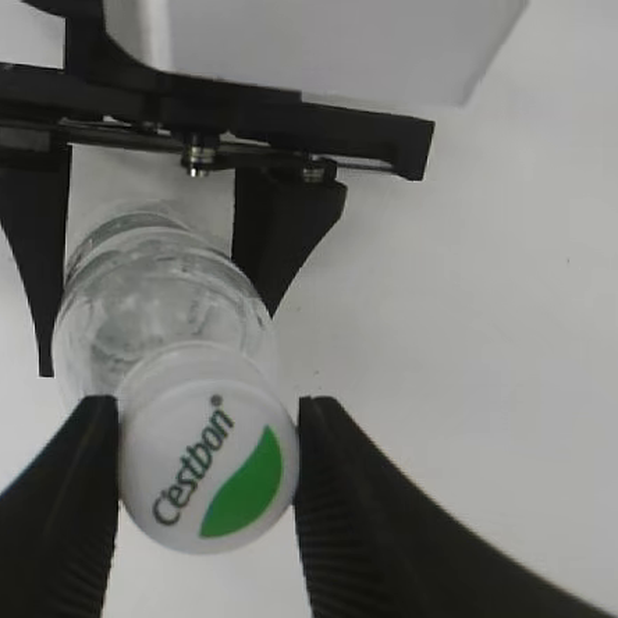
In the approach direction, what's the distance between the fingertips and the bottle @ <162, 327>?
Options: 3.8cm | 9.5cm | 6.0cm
3.8cm
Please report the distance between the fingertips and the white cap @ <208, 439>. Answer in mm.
11mm
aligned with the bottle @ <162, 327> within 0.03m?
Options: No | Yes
Yes
